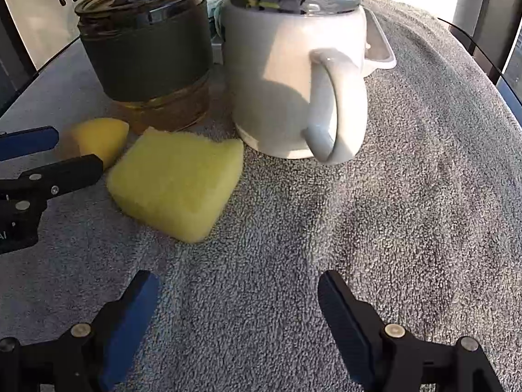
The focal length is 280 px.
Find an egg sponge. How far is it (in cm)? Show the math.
Location: (175, 182)
Opposite edges: (149, 225), (195, 134)
Size in the image = sqrt((195 - 149)^2 + (225 - 134)^2) = 102 px
Actual size: about 5.9 cm
Depth = focal length * actual size / size in the image = 280 * 5.9 / 102 = 16.2 cm
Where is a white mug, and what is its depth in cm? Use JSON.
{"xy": [293, 70], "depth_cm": 12.7}
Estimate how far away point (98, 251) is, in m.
0.156
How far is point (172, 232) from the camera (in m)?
0.147
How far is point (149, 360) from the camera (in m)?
0.119
